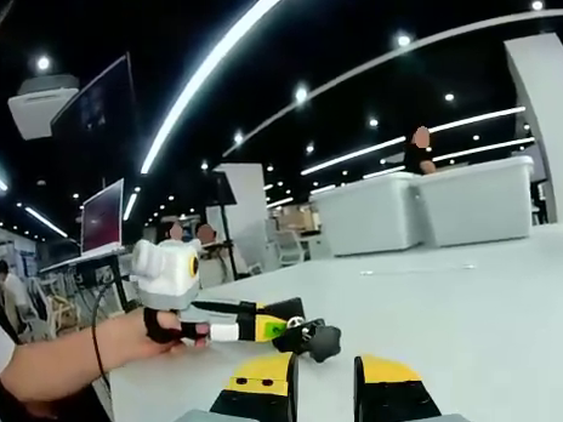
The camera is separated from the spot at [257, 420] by 5.7 centimetres.
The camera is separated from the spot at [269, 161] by 463.3 centimetres.
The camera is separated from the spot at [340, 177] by 451.9 centimetres.
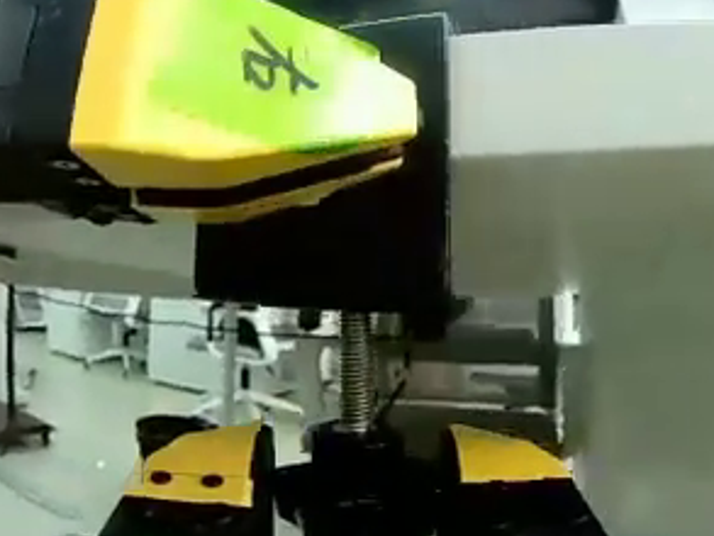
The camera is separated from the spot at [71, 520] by 120.3 centimetres.
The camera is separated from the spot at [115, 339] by 343.3 centimetres.
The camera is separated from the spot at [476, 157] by 8.5 centimetres.
